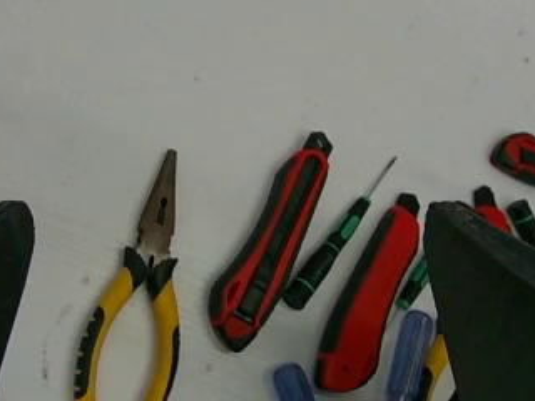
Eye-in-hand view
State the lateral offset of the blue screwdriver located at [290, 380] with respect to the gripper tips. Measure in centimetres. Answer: 3.0 cm right to line up with the blue screwdriver located at [290, 380].
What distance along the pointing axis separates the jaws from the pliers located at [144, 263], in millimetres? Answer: Roughly 107 mm ahead of the tips.
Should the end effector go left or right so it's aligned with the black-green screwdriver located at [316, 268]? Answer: Right, as far as I can tell.
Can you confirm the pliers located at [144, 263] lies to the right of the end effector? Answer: No.
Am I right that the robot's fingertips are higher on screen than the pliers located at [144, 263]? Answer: Yes.
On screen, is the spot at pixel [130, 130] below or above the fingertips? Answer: The spot at pixel [130, 130] appears above the fingertips in the photo.
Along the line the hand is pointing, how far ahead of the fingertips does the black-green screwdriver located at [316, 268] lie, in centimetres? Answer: The black-green screwdriver located at [316, 268] is 12.6 cm ahead.
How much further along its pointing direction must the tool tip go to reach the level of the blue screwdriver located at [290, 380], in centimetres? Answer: About 5.9 cm along the axis.
